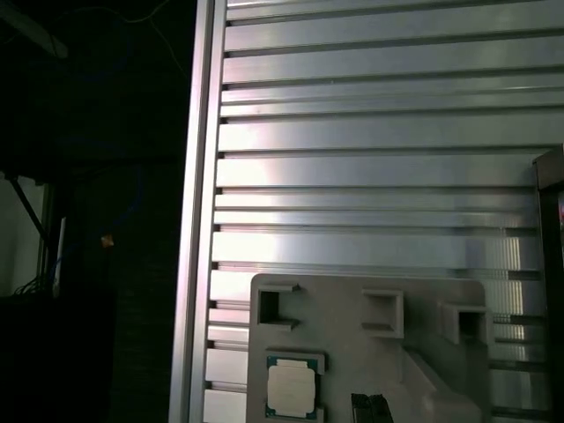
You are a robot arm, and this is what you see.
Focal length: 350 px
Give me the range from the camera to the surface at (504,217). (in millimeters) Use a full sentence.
The distance from the camera to the surface at (504,217) is 307 millimetres.
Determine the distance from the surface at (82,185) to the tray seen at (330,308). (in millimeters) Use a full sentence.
The surface at (82,185) and the tray seen at (330,308) sit about 1311 millimetres from each other.
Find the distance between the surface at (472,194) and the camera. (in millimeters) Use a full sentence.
Along the camera's viewing axis, the surface at (472,194) is 312 millimetres out.
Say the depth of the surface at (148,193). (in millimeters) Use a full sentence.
The surface at (148,193) is at a depth of 1302 millimetres.
